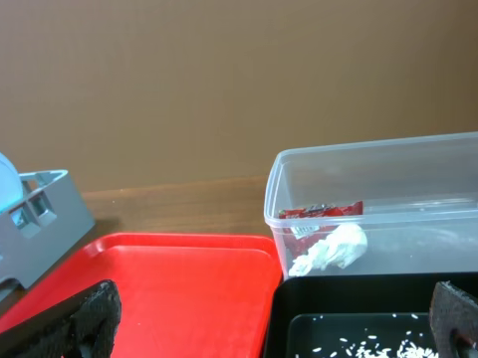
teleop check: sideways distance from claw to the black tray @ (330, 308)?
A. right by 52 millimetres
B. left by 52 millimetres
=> A
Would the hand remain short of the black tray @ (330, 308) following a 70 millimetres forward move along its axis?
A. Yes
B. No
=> A
